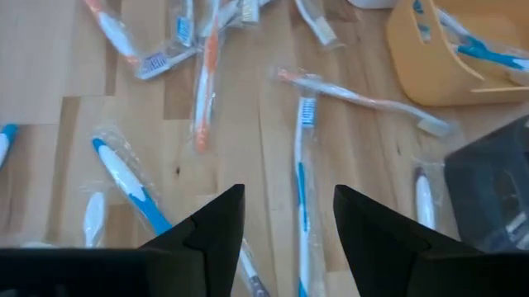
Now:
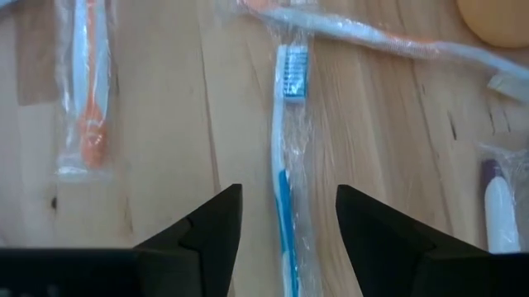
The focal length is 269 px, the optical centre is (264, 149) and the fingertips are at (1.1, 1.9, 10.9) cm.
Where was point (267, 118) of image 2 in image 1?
[292, 134]
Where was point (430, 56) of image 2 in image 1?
[383, 108]
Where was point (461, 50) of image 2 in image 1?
[399, 106]
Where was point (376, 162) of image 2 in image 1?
[353, 163]
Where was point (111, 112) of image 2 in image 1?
[211, 127]
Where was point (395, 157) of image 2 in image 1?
[364, 162]
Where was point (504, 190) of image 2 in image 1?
[426, 183]
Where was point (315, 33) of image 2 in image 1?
[320, 92]
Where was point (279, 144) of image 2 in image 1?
[299, 148]
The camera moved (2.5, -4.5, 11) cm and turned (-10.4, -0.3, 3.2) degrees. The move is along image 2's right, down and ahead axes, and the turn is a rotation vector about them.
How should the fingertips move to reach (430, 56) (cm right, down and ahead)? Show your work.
Same point in image 1: (383, 108)
Lens distortion: small
With the camera's turn undone = (383, 108) rotated by (10.4, 0.3, -3.2) degrees = (386, 49)
Parallax in x = 386 - 430 = -44 px
Pixels from centre = 386 - 264 = 122 px
Depth = (focal length * move right - pixels from centre * move ahead) / parallax = (269 * 2.5 - 122 * 11) / (-44) = (672.5 - 1342) / (-44) = -669.5 / (-44) = 15.2 cm
Right of the camera = (x - centre x) * depth / focal length = (430 - 264) * 15.2 / 269 = 9.4 cm
Down from the camera = (y - centre y) * depth / focal length = (56 - 149) * 15.2 / 269 = -5.3 cm
Offset = (right, down, depth) - fingertips = (9.4, -5.3, 15.2) - (1.1, 1.9, 10.9) = (8.3, -7.2, 4.3) cm
Would the fingertips close on that exact spot? no
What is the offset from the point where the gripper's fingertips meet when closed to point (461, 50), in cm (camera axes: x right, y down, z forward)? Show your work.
Same point in image 1: (399, 106)
Lens distortion: small
With the camera's turn undone = (399, 106) rotated by (10.4, 0.3, -3.2) degrees = (403, 46)
Parallax in x = 403 - 461 = -58 px
Pixels from centre = 403 - 264 = 139 px
Depth = (focal length * move right - pixels from centre * move ahead) / parallax = (269 * 2.5 - 139 * 11) / (-58) = (672.5 - 1529) / (-58) = -856.5 / (-58) = 14.8 cm
Right of the camera ~ 11.0 cm
Down from the camera ~ -5.5 cm
Offset = (right, down, depth) - fingertips = (11.0, -5.5, 14.8) - (1.1, 1.9, 10.9) = (9.9, -7.4, 3.9) cm
Would the fingertips close on that exact spot? no
